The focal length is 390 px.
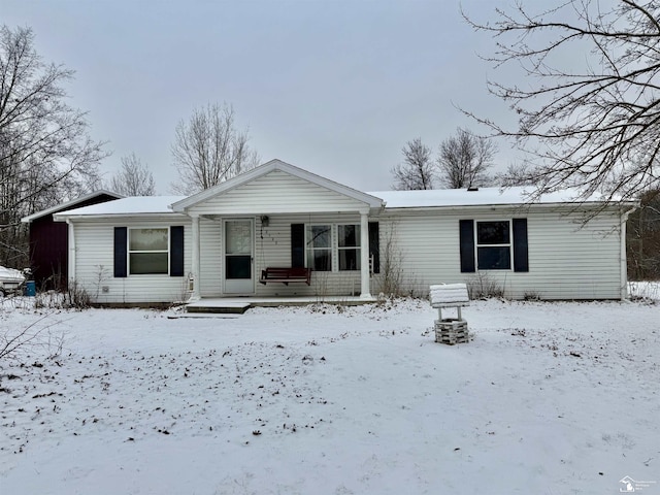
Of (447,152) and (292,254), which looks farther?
(447,152)

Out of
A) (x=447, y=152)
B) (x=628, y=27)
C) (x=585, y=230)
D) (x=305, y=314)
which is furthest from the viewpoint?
(x=447, y=152)

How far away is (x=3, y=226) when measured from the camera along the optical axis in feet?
47.4

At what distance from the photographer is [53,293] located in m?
13.1

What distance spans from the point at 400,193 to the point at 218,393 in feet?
38.0

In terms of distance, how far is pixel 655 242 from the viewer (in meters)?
17.9

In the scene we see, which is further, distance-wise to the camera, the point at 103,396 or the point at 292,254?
the point at 292,254

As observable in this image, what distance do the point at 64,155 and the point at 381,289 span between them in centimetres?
1520

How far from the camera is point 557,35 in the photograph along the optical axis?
5.58 metres

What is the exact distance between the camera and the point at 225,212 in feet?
34.1

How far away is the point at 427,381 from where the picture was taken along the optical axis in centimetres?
474

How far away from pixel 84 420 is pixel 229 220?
8625 millimetres

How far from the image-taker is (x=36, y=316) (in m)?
9.61

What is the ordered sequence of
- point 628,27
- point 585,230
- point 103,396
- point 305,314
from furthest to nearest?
point 585,230 → point 305,314 → point 628,27 → point 103,396

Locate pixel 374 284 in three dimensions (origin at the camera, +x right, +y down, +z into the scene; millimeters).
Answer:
(1343, 1096, 11766)

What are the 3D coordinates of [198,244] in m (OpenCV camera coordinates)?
(-3.64, -0.07, 10.88)

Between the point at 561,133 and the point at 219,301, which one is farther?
the point at 219,301

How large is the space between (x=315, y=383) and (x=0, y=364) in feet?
14.2

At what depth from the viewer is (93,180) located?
61.7 ft

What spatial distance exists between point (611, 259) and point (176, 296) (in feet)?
41.9

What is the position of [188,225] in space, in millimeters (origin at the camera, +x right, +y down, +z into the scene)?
(-4327, -677, 11992)

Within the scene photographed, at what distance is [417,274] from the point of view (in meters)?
11.8

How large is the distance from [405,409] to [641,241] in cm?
1989
